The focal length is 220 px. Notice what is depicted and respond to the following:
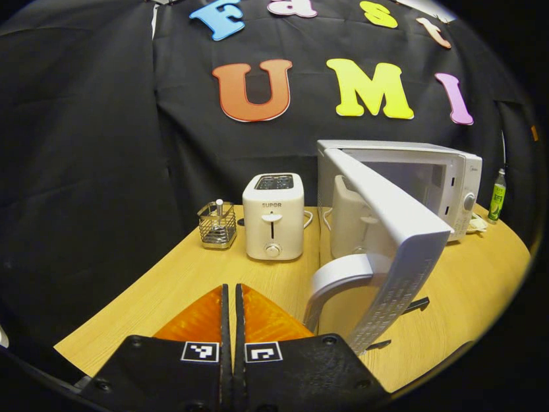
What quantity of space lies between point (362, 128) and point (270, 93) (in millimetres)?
370

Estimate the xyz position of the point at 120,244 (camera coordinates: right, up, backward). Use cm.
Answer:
(-54.4, -16.7, -60.2)

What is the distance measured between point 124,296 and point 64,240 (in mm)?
430

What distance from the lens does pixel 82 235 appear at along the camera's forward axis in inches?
18.55

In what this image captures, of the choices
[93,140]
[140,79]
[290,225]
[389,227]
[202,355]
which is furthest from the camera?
[140,79]

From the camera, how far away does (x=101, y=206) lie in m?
0.525

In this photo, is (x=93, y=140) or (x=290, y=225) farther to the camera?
(x=93, y=140)

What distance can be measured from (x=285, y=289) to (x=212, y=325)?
272 millimetres

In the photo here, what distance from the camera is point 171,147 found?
2.361ft

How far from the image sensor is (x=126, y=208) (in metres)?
0.606

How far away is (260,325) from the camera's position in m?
0.090

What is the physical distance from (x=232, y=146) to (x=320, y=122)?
1.109 feet

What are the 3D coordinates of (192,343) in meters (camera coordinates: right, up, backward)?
(-0.030, -0.065, -0.064)

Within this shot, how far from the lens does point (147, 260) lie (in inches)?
27.75

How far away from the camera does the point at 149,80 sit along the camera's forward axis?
1.860 ft

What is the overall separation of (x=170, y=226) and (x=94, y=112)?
587mm

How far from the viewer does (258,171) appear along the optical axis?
76.1 centimetres

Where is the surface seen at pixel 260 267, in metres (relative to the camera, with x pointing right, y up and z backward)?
(-0.024, -0.138, -0.402)

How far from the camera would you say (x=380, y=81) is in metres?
0.619

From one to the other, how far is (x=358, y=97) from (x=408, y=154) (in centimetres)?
47.1

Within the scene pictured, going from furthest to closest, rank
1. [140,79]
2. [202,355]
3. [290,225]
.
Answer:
[140,79] → [290,225] → [202,355]

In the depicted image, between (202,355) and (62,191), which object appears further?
(62,191)

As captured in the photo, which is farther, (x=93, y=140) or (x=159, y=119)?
(x=159, y=119)
